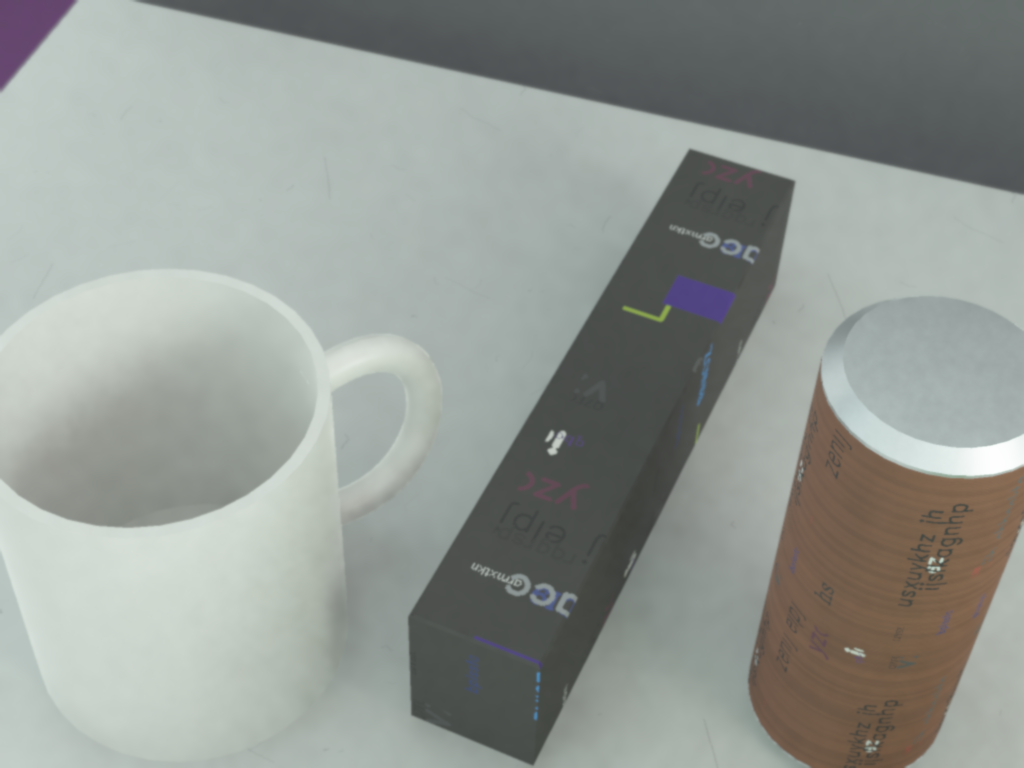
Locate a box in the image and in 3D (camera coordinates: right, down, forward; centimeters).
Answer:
[596, 462], at (2.3, 2.1, 46.2)

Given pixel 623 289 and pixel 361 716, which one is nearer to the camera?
pixel 361 716

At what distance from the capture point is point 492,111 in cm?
63.8

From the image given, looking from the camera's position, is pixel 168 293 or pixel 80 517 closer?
pixel 168 293

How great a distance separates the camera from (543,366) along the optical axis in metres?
0.552

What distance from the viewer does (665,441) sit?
0.478 metres

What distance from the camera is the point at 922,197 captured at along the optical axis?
612mm

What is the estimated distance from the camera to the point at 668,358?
0.489 meters

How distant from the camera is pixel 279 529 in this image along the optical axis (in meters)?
0.402

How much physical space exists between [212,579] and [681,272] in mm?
184

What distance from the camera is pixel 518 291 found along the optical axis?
57.4 centimetres

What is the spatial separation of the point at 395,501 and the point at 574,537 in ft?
0.279

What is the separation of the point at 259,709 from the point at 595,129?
0.906 ft

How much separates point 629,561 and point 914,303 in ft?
0.448

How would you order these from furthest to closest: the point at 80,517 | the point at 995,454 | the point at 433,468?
the point at 433,468 > the point at 80,517 > the point at 995,454

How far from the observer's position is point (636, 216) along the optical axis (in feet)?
1.972

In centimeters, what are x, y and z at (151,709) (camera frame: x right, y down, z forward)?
(-9.1, 8.2, 43.3)

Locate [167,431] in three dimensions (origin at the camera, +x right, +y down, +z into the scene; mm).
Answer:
(-96, 13, 480)
